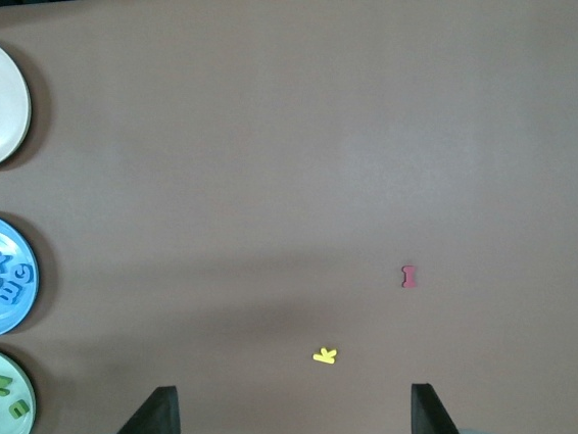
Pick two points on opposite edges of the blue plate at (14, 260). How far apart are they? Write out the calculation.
Physical span ≈ 15.0 cm
Edges: (15, 230), (15, 326)
Span in pixels = 326 - 230 = 96 px
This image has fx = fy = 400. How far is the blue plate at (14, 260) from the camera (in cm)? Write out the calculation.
Distance from the camera = focal length * physical span / span in pixels = 400 * 15.0 / 96 = 62.5 cm
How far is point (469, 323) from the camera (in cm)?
60.1
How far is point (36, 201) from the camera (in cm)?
61.4
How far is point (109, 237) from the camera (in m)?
0.61
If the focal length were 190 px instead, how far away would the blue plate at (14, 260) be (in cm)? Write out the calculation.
Distance from the camera = focal length * physical span / span in pixels = 190 * 15.0 / 96 = 29.7 cm
